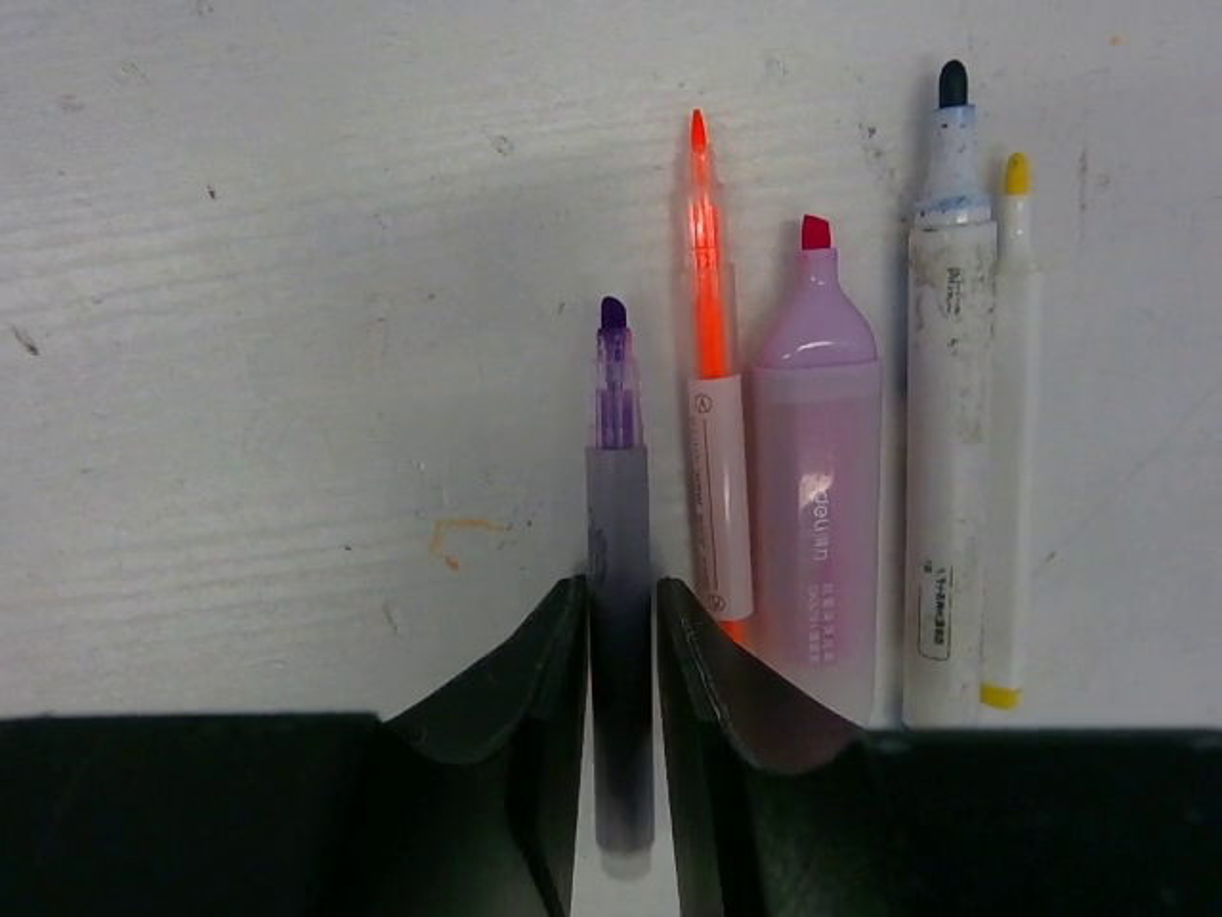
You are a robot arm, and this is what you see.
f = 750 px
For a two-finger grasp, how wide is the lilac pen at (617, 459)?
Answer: 1.1 cm
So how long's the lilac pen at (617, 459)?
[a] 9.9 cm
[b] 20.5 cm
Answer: a
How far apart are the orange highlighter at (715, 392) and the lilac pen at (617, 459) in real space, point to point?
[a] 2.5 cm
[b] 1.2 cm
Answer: a
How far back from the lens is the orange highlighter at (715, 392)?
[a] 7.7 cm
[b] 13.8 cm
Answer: b
